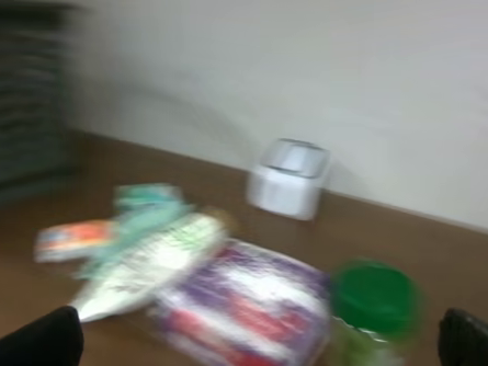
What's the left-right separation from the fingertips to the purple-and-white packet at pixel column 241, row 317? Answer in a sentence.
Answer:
Relative to the jaws, the side-to-side position of the purple-and-white packet at pixel column 241, row 317 is 0.5in to the left.
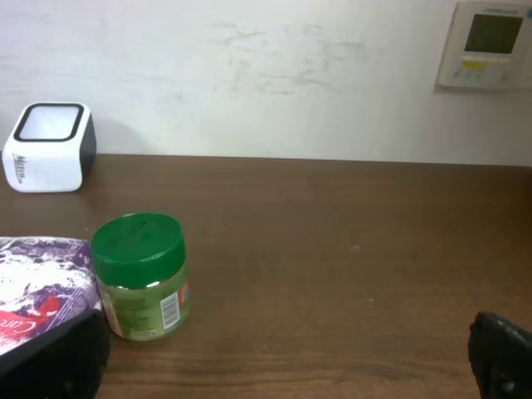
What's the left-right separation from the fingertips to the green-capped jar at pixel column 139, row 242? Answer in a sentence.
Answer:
Relative to the jaws, the side-to-side position of the green-capped jar at pixel column 139, row 242 is 4.3in to the left.
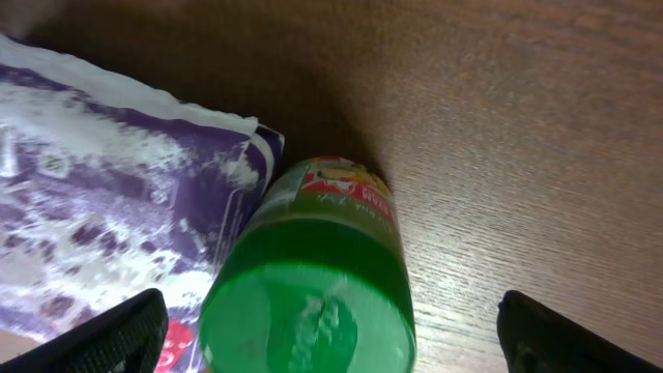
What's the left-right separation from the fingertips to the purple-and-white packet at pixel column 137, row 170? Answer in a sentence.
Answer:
Relative to the jaws, the side-to-side position of the purple-and-white packet at pixel column 137, row 170 is 2.5in to the left.
